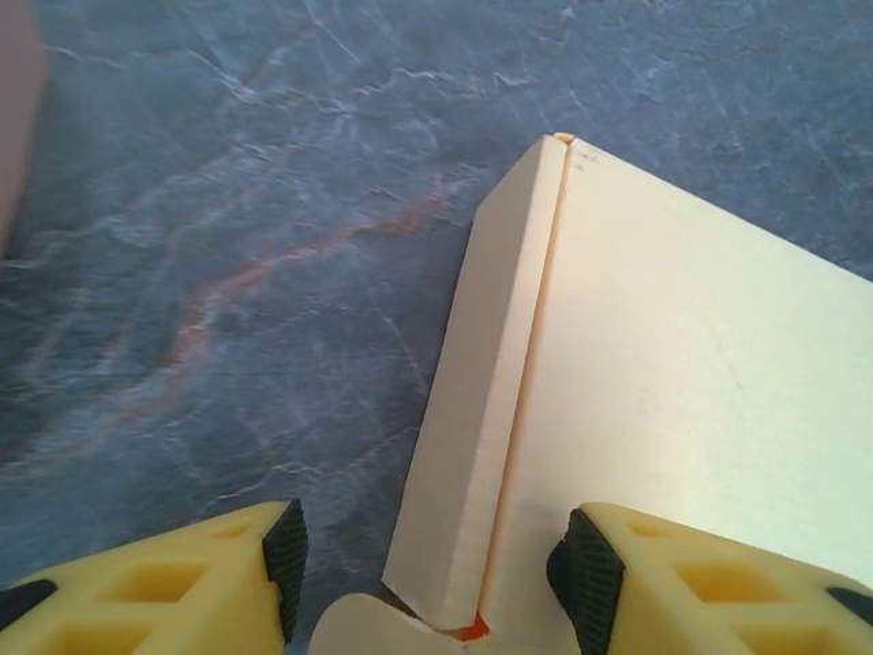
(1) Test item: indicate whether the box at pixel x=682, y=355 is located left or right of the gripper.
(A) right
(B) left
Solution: A
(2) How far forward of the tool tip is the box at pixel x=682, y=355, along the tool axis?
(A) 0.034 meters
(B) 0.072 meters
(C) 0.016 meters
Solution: A
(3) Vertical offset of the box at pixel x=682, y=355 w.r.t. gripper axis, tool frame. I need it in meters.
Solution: up by 0.016 meters
